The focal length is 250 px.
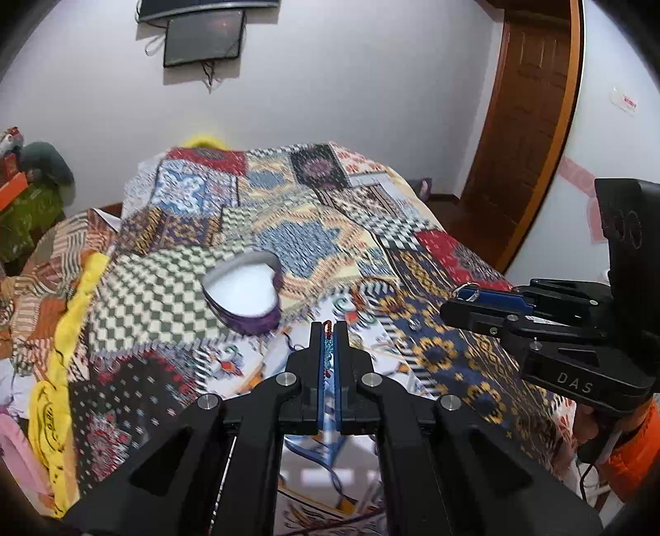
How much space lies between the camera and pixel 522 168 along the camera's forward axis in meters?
1.35

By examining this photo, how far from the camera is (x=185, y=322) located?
262 mm

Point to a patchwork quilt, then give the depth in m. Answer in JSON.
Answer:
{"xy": [289, 231], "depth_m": 0.394}

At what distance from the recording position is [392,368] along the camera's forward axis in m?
0.20

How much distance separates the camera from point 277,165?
0.74m

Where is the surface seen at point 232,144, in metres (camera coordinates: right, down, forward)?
(-0.552, -0.676, 1.223)

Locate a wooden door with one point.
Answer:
(532,124)

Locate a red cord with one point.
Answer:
[328,346]

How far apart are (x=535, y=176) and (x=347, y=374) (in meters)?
1.94

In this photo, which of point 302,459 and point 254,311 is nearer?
point 302,459

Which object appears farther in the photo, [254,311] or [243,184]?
[243,184]

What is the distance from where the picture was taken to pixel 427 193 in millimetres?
1574

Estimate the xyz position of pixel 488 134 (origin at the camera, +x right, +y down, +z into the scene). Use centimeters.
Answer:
(128.6, -107.0, 157.3)

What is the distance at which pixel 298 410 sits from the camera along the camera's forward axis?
70mm

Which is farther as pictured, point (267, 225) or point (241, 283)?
point (267, 225)

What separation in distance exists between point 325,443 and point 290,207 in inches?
15.70

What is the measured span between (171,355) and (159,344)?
0.070 ft

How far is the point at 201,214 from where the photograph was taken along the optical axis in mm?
472

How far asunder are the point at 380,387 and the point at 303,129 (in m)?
1.51

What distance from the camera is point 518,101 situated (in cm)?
119.4
